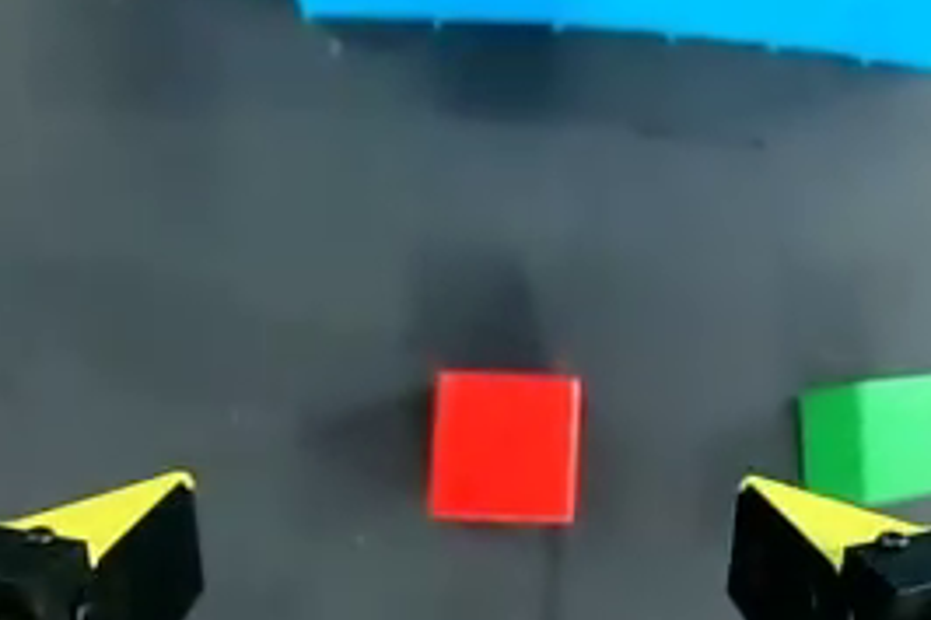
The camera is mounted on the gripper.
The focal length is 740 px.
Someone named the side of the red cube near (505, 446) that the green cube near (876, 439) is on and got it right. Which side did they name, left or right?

right

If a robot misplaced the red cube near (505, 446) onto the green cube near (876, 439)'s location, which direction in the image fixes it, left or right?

left

